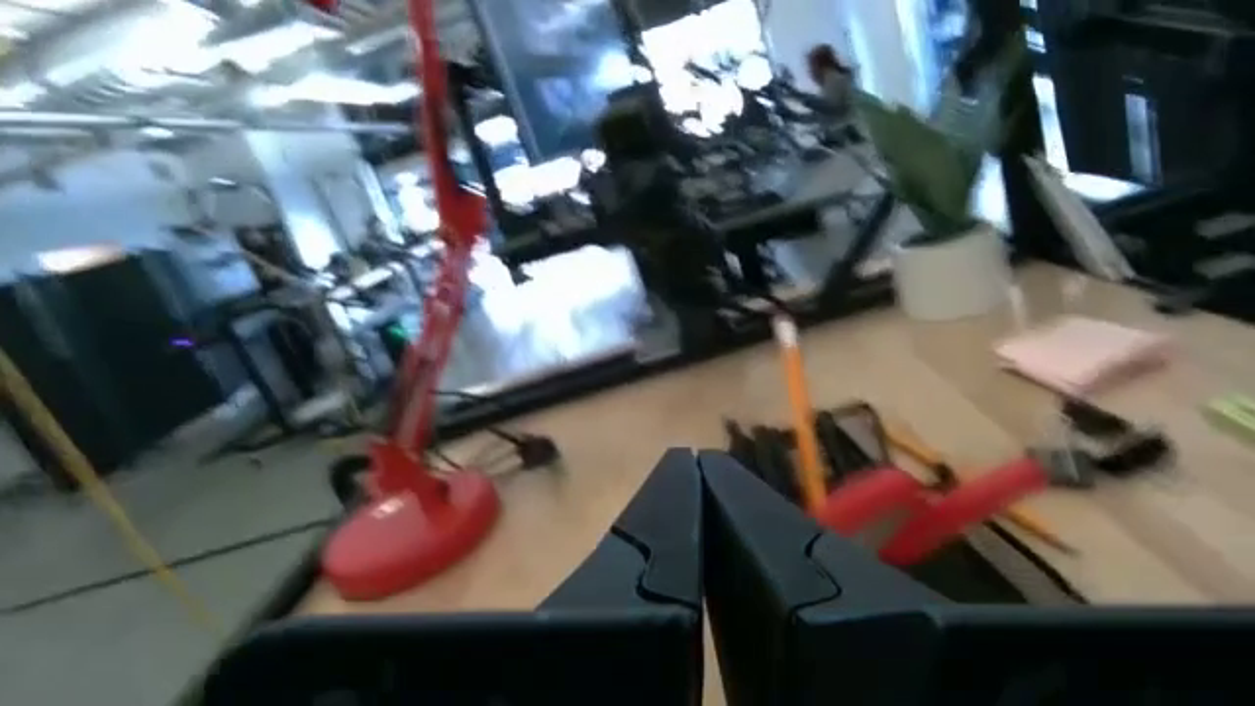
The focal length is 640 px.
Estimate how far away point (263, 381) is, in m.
4.216
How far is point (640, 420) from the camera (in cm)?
61.7
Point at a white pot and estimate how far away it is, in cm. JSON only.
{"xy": [952, 275], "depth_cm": 57.3}
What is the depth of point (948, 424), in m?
0.435
